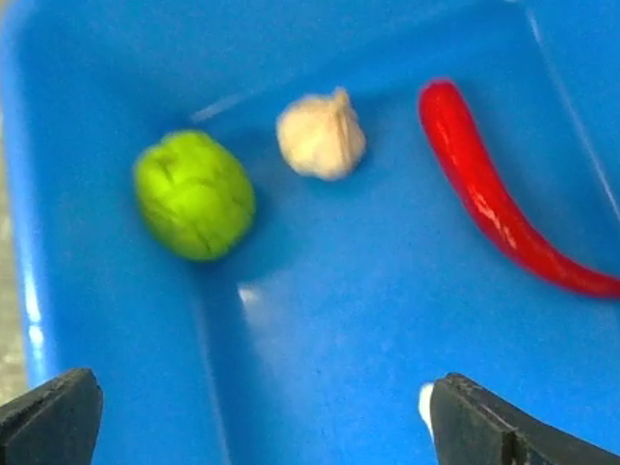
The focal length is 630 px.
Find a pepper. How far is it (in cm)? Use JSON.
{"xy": [450, 128], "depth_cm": 33.2}
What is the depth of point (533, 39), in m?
0.359
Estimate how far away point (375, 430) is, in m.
0.337
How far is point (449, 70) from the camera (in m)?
0.374
